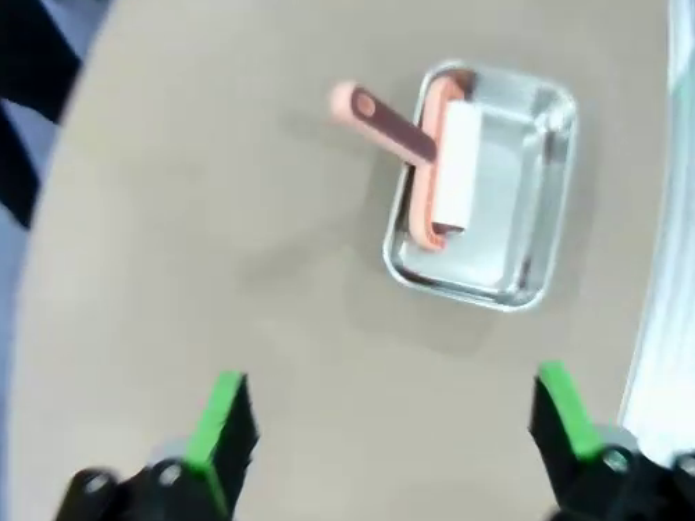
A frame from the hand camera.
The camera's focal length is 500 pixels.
how far away is point 167,506 from the camera in this shot
A. 9.4cm
B. 6.0cm
A. 9.4cm

please estimate depth for point 426,486
A. 40.9cm
B. 311.4cm
C. 80.4cm
D. 158.2cm
A. 40.9cm

Depth reading at point 594,82?
A. 41.7cm
B. 19.2cm
A. 41.7cm

Where along the depth axis is point 417,370, counting from the camera?
A. 41.5cm
B. 192.0cm
C. 413.0cm
D. 89.2cm
A. 41.5cm

What's the camera depth reading for point 225,72?
A. 105.8cm
B. 28.9cm
C. 68.6cm
D. 44.5cm
D. 44.5cm

Tell me the distance between point 426,486 and point 225,72.
A. 151.3cm
B. 79.5cm
C. 22.0cm
D. 41.8cm
D. 41.8cm

How far off is point 624,118 from whoever took this picture?
A. 111.0cm
B. 25.1cm
C. 41.2cm
D. 67.6cm
C. 41.2cm

Estimate the distance from the camera to point 195,71.
A. 74.9cm
B. 44.8cm
C. 125.3cm
B. 44.8cm

